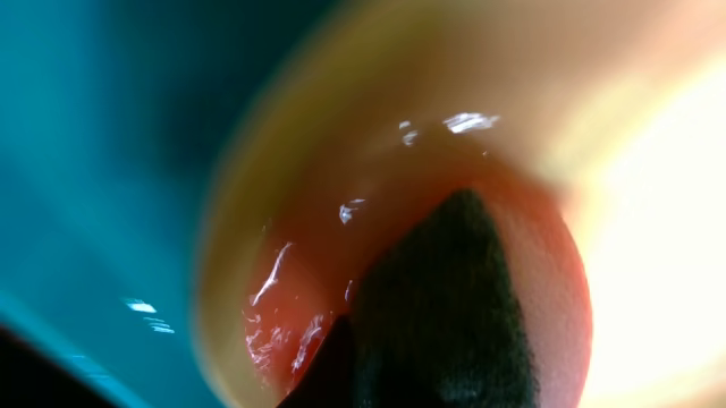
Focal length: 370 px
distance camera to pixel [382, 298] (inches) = 3.2
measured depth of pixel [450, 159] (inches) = 3.0
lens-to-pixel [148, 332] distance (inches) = 4.1
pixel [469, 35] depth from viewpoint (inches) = 2.5
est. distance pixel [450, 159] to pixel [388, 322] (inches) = 1.4
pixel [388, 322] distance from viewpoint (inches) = 3.0
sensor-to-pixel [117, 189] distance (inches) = 3.0
